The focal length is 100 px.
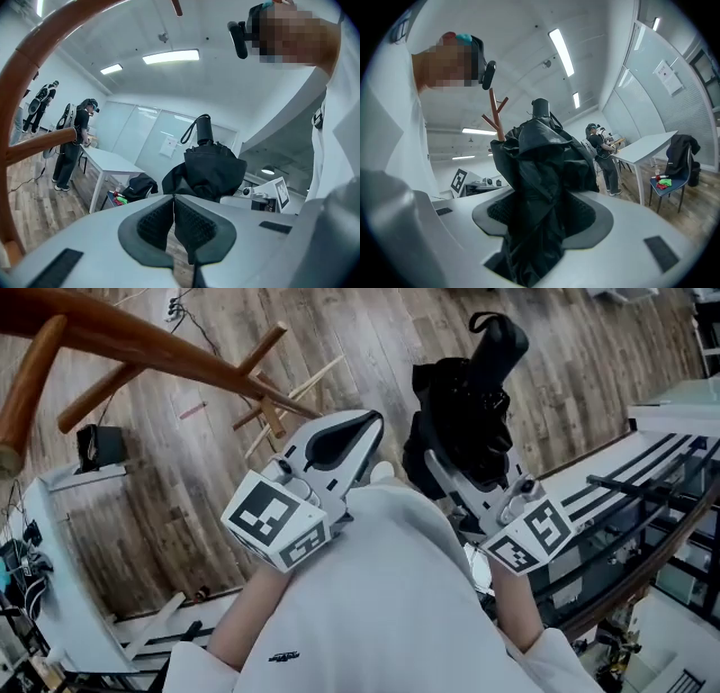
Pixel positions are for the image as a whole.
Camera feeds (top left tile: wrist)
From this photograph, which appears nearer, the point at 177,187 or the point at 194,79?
the point at 177,187

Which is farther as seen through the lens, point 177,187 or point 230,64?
point 230,64

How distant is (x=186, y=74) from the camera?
9.069 feet

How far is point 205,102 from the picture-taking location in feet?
8.881

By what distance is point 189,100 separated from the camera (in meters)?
2.846

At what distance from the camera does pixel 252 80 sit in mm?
2047

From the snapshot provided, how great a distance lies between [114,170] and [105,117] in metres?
3.773

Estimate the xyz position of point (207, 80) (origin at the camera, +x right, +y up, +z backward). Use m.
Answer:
(0.897, 2.002, -2.715)

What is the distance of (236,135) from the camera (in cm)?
222.3

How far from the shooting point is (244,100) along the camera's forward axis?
95.31 inches

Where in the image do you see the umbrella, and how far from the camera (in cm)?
(206, 168), 14.7 cm

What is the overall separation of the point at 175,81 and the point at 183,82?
353 millimetres

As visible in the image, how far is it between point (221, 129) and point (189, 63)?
85.29 inches

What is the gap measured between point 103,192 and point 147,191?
4.494 ft

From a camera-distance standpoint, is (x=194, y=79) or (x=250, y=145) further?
(x=194, y=79)

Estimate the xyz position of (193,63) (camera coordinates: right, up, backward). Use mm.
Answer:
(410, 2364, -2339)

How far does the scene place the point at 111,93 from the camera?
13.095 feet

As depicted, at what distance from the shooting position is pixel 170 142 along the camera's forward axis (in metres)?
2.532
